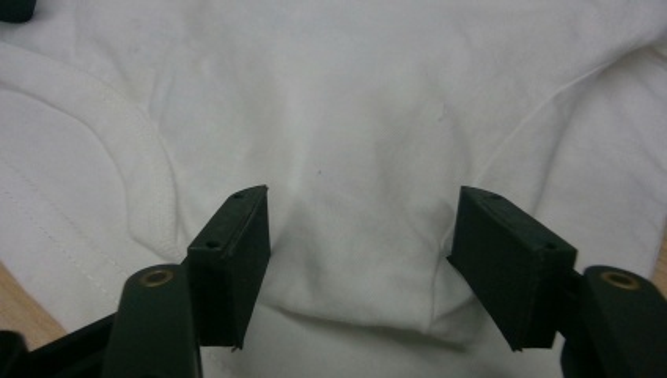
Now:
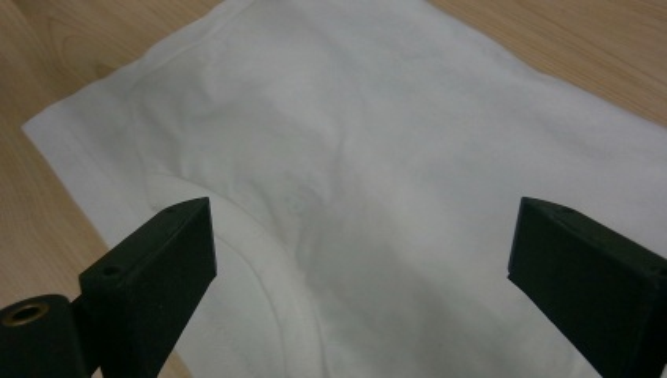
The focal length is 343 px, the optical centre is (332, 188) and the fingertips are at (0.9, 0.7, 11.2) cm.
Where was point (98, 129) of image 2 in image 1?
out of view
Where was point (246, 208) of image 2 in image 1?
[91, 72]
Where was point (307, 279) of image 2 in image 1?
[160, 127]
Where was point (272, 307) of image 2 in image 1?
[117, 164]
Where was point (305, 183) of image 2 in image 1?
[158, 29]
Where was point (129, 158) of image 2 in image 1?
out of view
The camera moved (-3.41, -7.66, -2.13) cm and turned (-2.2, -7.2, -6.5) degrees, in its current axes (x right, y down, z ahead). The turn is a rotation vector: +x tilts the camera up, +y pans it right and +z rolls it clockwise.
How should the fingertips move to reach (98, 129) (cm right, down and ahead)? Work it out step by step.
In image 1: out of view, so can't triangulate
Depth: about 20.4 cm
Right of the camera: about -14.1 cm
Down from the camera: about -3.5 cm
From the fingertips = (right, down, depth) - fingertips = (-14.1, -3.5, 20.4) - (0.9, 0.7, 11.2) = (-15.0, -4.2, 9.2) cm
Between the fingers? no
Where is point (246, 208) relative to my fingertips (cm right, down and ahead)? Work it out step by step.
In image 1: (91, 72)
Lens distortion: small
Corrected for the turn = (91, 72) rotated by (2.2, 7.2, 6.5) degrees = (162, 43)
Shift in y = 43 - 208 = -165 px
Pixels from centre = 43 - 188 = -145 px
Depth = (focal length * move down - pixels from centre * move ahead) / shift = (343 * (-7.66) - (-145) * (-2.13)) / (-165) = (-2627.38 - 308.85) / (-165) = -2936.23 / (-165) = 17.8 cm
Right of the camera = (x - centre x) * depth / focal length = (246 - 332) * 17.8 / 343 = -4.5 cm
Down from the camera = (y - centre y) * depth / focal length = (208 - 188) * 17.8 / 343 = 1.0 cm
From the fingertips = (right, down, depth) - fingertips = (-4.5, 1.0, 17.8) - (0.9, 0.7, 11.2) = (-5.4, 0.3, 6.6) cm
Between the fingers? no
